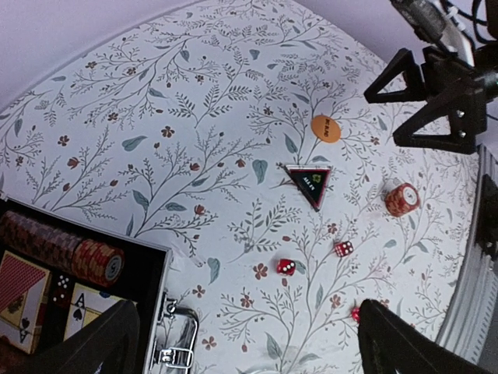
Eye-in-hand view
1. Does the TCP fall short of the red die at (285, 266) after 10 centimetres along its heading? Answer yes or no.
Yes
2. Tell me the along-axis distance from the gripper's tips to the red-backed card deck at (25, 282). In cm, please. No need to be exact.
Still 6 centimetres.
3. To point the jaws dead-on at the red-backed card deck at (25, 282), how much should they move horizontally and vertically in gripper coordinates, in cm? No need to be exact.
Go 22 centimetres to the left and 8 centimetres down.
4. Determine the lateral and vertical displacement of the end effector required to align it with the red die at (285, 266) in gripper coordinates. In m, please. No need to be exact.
To line the gripper up with the red die at (285, 266) in its own frame, it should move 0.04 metres to the right and 0.11 metres down.
